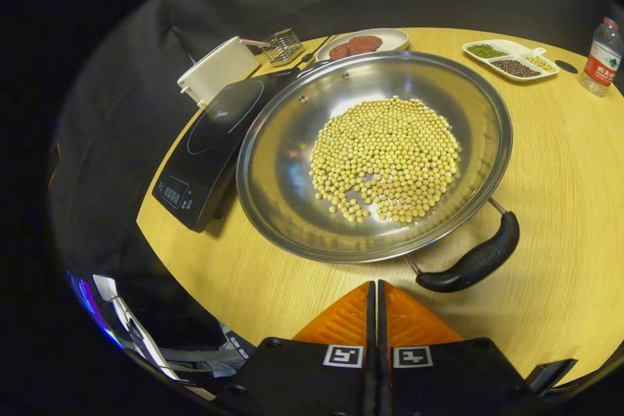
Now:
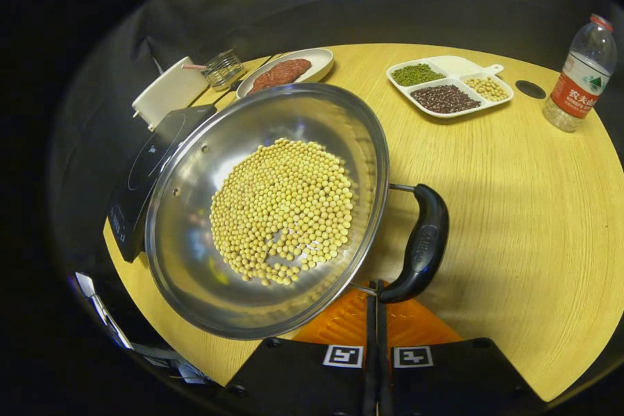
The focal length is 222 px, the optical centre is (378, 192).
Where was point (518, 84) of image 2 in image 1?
[557, 62]
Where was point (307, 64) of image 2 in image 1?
[380, 40]
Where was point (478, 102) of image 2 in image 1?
[538, 72]
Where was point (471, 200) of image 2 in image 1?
[557, 132]
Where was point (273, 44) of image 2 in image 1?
[327, 27]
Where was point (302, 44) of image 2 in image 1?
[358, 27]
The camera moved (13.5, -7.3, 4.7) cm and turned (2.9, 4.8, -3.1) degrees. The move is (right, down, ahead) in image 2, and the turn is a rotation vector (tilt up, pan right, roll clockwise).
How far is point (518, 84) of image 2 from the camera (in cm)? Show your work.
In image 1: (557, 62)
Lens distortion: too large to triangulate
Depth ≈ 27.6 cm
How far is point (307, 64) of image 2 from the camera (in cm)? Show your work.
In image 1: (380, 40)
Lens distortion: too large to triangulate
Depth ≈ 36.5 cm
